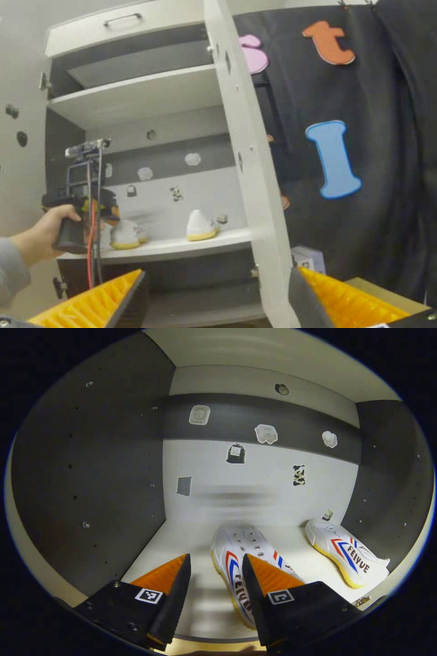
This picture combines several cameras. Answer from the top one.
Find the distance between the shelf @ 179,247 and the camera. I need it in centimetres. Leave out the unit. 53.7
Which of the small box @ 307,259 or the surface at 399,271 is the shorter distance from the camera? small box @ 307,259
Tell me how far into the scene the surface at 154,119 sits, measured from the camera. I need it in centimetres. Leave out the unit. 91.4
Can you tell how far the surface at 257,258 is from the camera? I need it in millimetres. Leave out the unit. 477
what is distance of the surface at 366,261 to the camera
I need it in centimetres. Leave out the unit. 86.8
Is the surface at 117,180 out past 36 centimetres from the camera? yes
